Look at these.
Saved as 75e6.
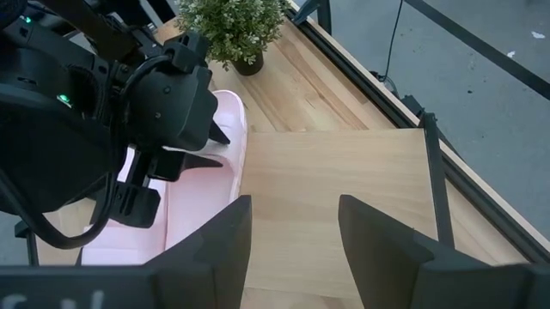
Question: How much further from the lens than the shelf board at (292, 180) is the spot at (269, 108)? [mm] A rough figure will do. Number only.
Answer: 227

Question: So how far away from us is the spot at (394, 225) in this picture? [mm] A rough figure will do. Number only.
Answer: 78

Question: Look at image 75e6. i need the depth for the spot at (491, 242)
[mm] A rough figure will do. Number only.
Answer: 398

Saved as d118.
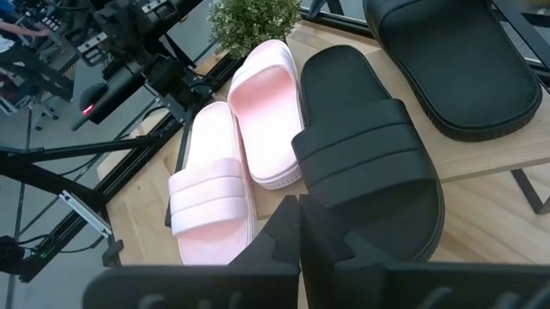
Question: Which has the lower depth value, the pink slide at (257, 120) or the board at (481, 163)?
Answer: board

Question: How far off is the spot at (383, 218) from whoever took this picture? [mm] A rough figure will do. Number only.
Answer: 233

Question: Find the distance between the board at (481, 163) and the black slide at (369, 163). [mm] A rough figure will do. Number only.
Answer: 106

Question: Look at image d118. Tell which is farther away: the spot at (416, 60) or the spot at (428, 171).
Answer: spot at (416, 60)

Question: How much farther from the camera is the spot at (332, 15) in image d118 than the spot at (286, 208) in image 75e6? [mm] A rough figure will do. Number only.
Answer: 337

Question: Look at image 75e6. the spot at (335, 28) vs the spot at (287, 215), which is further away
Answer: spot at (335, 28)

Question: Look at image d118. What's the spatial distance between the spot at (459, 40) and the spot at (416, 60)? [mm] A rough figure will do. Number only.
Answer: 43

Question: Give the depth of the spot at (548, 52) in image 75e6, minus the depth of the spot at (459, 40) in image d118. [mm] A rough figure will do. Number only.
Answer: 1119

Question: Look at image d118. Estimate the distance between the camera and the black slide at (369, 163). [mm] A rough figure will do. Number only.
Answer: 229

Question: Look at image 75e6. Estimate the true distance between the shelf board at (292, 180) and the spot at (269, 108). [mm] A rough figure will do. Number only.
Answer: 263

